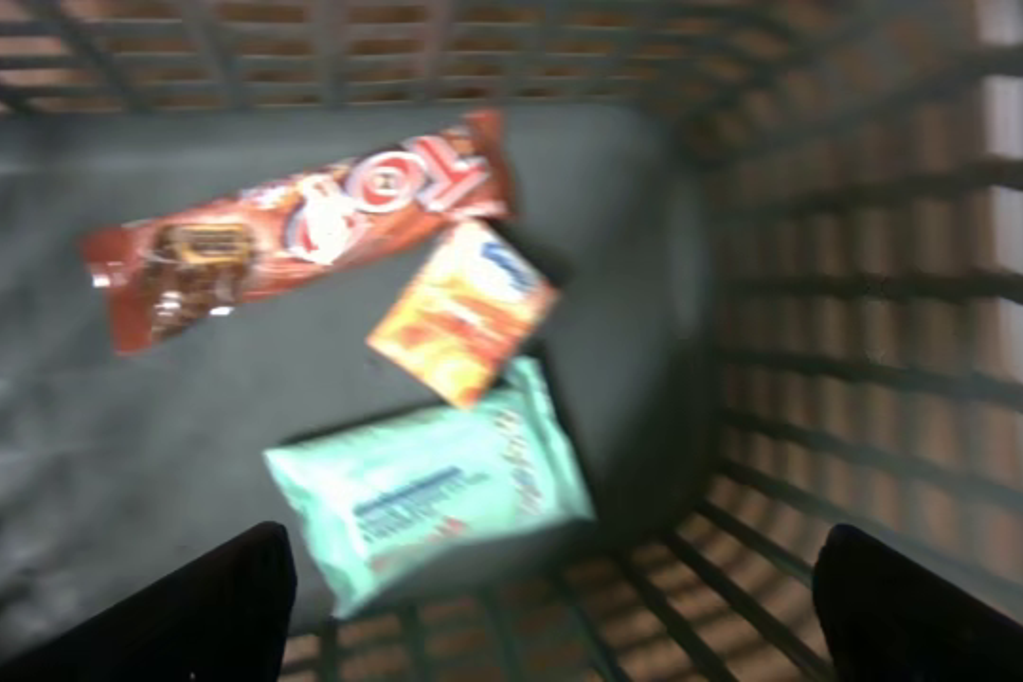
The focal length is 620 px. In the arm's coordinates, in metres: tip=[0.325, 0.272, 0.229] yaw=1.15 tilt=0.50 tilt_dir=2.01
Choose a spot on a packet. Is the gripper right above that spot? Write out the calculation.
Packet: pixel (186, 264)
Spot straight below the gripper: (398, 375)
Gap right in the image ≈ -0.085 m
Gap up in the image ≈ 0.050 m
Image right, in the arm's axes = (cos(yaw), sin(yaw)) = (cos(1.15), sin(1.15)) = (0.408, 0.913)
Image up, in the arm's axes = (-sin(yaw), cos(yaw)) = (-0.913, 0.408)
Move = gap right × image right + gap up × image up = -0.085 × (0.408, 0.913) + 0.050 × (-0.913, 0.408) = (-0.080, -0.057) m
Target = tip + move = (0.325, 0.272) + (-0.080, -0.057) = (0.245, 0.215) m
Distance to move = √((-0.080)² + (-0.057)²) = 0.098 m
Lined up (within 0.02 m)? 0.098 ≥ 0.02, so no
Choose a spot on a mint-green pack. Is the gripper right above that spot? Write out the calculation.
Mint-green pack: pixel (438, 480)
Spot straight below the gripper: (398, 375)
Gap right in the image ≈ 0.016 m
Gap up in the image ≈ -0.046 m
Image right, in the arm's axes = (cos(yaw), sin(yaw)) = (cos(1.15), sin(1.15)) = (0.408, 0.913)
Image up, in the arm's axes = (-sin(yaw), cos(yaw)) = (-0.913, 0.408)
Move = gap right × image right + gap up × image up = 0.016 × (0.408, 0.913) + (-0.046) × (-0.913, 0.408) = (0.049, -0.004) m
Target = tip + move = (0.325, 0.272) + (0.049, -0.004) = (0.374, 0.268) m
Distance to move = √(0.049² + (-0.004)²) = 0.049 m
Lined up (within 0.02 m)? 0.049 ≥ 0.02, so no
